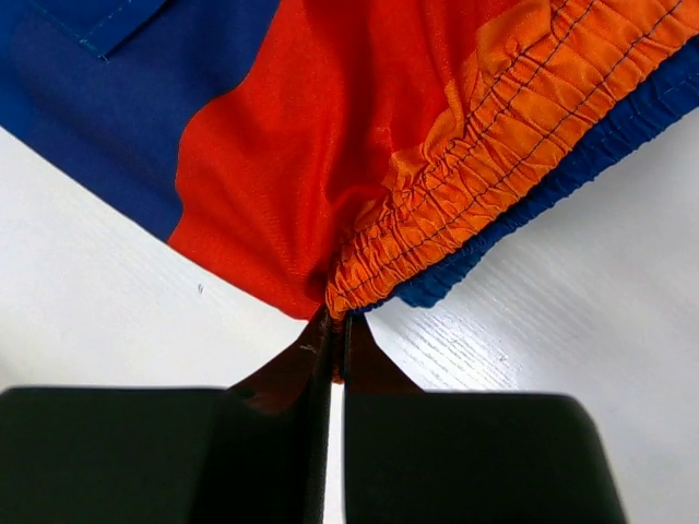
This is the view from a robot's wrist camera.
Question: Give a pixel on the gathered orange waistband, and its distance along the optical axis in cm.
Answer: (x=481, y=207), 11.7 centimeters

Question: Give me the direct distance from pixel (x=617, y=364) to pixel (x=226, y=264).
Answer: ~16.7 centimeters

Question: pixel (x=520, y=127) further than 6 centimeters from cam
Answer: Yep

